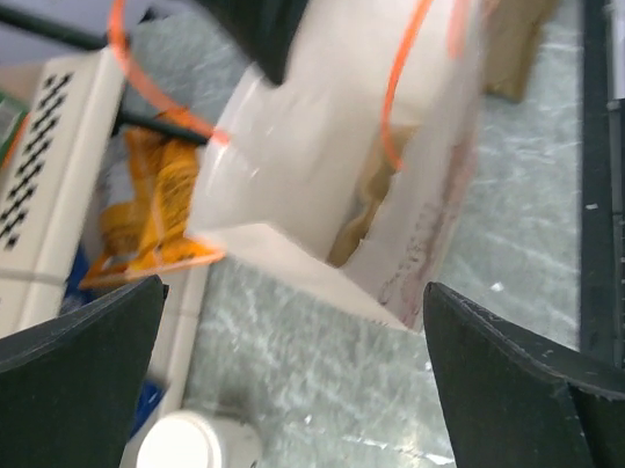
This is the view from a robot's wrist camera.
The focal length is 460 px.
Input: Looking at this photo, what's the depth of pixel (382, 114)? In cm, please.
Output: It's about 43.9 centimetres away.
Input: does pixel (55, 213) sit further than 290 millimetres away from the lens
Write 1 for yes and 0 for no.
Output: 1
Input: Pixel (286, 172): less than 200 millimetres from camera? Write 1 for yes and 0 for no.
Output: 0
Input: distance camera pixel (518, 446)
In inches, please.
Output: That's 3.2 inches.
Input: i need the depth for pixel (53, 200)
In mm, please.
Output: Approximately 402 millimetres.
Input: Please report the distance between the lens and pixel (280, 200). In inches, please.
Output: Somewhere near 14.3 inches.
